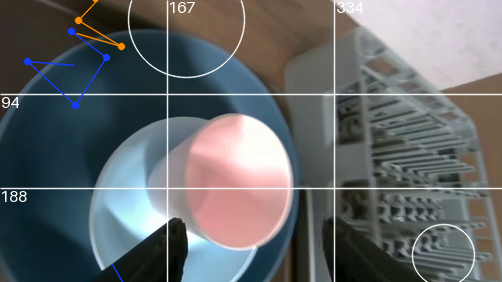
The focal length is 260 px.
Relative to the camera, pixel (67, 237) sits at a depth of 5.7 in.
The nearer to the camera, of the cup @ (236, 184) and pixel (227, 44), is the cup @ (236, 184).
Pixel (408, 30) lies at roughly 20.3 in from the camera.
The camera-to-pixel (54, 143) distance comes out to 5.6 in.
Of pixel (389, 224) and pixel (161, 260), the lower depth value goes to pixel (161, 260).
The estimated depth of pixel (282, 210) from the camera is 6.2 in.
